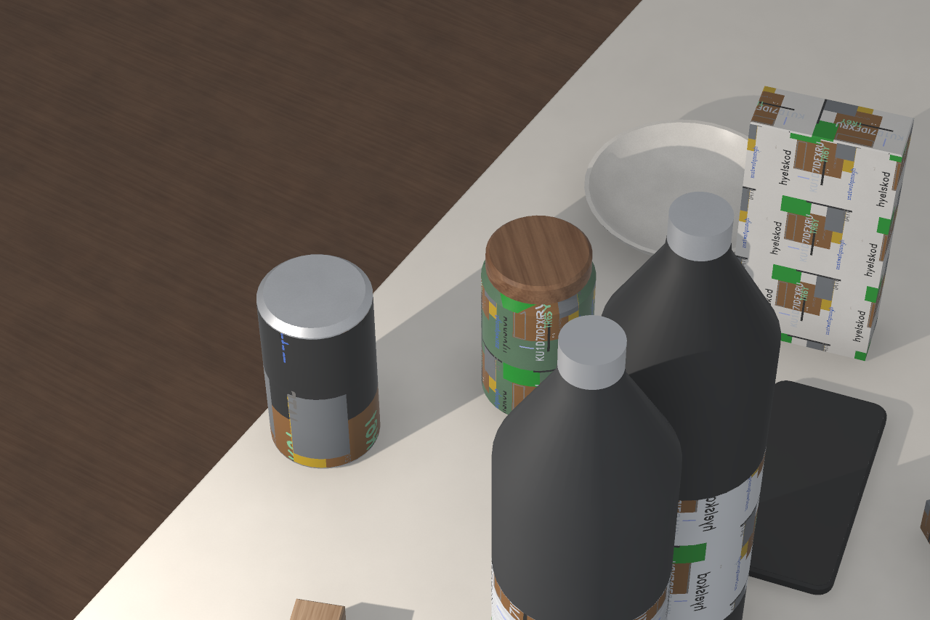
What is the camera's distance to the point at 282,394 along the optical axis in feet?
4.196

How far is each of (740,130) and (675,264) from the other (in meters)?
0.513

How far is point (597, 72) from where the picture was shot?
156.9 centimetres

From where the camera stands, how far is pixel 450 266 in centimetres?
143.8

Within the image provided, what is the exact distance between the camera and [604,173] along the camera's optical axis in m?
1.472

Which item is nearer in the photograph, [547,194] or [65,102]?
[547,194]

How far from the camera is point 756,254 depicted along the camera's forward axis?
1.343 meters

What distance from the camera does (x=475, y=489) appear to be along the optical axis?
1.310 metres

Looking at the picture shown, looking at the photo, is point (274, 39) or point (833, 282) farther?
point (274, 39)

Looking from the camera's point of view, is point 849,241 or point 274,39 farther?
point 274,39

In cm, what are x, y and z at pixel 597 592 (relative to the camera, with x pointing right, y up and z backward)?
(6.1, -13.1, -103.0)

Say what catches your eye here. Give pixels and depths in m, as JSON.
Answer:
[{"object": "can", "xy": [320, 360], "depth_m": 1.247}, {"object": "jar", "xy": [530, 302], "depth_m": 1.268}]

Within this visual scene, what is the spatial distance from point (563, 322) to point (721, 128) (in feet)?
0.887

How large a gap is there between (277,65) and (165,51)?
0.156 m

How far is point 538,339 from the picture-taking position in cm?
128.6

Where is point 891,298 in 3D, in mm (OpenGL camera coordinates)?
(272, 8, -1415)

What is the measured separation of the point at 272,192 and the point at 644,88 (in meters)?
1.304

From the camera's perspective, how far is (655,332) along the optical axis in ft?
3.430
